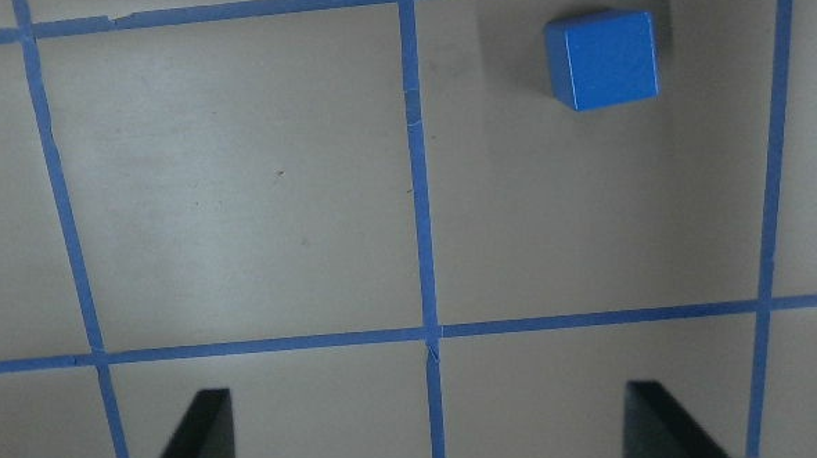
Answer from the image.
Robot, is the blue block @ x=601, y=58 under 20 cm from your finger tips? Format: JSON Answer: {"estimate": false}
